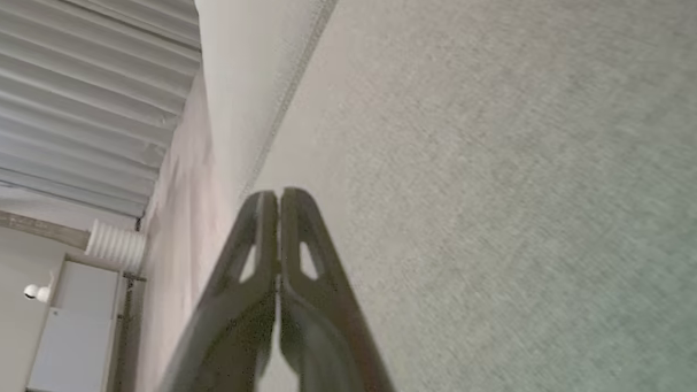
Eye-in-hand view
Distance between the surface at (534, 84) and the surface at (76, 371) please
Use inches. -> 108.7
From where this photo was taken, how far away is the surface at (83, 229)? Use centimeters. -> 364.8
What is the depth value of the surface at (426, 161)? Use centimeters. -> 23.3
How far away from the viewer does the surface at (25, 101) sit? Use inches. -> 141.6
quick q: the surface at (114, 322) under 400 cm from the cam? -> Yes.
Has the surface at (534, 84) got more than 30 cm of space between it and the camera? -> No.
